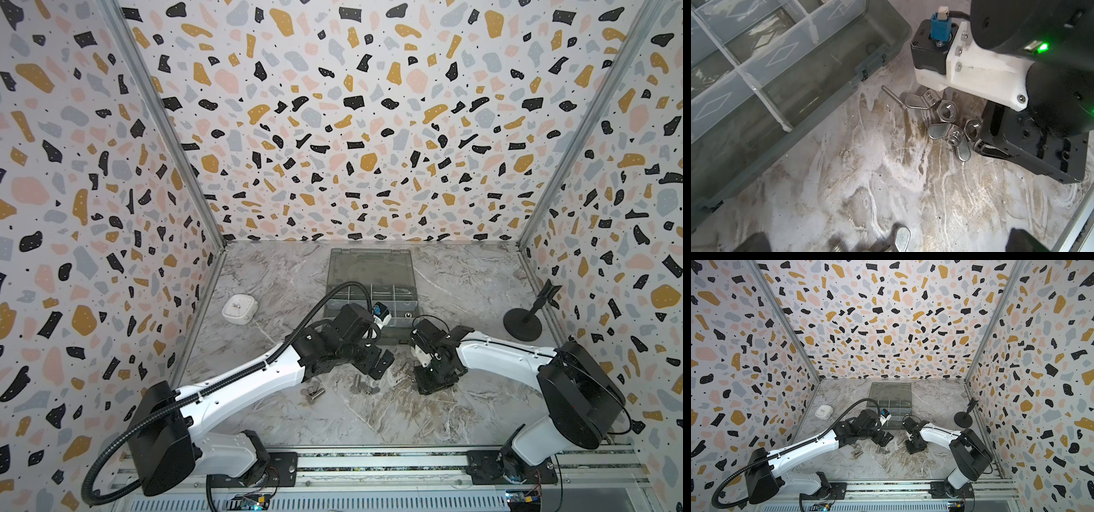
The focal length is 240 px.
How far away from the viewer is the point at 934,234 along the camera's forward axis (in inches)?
10.14

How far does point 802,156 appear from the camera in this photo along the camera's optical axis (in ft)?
0.82

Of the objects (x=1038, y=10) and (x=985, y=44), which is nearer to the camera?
(x=1038, y=10)

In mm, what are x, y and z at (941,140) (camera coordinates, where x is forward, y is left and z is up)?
(275, -54, -15)

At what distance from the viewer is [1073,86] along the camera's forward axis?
0.463ft

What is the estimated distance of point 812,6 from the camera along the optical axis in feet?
0.91

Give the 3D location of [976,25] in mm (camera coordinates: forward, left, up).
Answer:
(113, -40, 45)

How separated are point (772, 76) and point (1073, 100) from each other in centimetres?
25.6

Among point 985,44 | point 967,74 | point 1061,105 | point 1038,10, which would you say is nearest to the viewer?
point 1038,10

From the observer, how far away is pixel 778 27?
265mm

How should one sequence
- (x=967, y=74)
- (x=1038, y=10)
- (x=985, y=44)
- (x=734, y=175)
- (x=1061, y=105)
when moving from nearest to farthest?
(x=1038, y=10) < (x=985, y=44) < (x=1061, y=105) < (x=967, y=74) < (x=734, y=175)

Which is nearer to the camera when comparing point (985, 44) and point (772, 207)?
point (985, 44)

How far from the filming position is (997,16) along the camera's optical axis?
0.318 ft

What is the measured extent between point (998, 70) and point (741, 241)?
26.3cm

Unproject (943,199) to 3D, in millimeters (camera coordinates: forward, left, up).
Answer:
(265, -54, -72)

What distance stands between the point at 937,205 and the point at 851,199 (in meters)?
0.09

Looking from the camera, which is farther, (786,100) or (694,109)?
(786,100)

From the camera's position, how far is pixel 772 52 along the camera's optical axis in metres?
0.21

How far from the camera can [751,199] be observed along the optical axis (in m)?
0.24

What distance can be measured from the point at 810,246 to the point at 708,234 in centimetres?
9.2

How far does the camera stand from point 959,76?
0.19 metres

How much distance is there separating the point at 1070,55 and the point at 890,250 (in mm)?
209

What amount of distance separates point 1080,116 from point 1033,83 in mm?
34
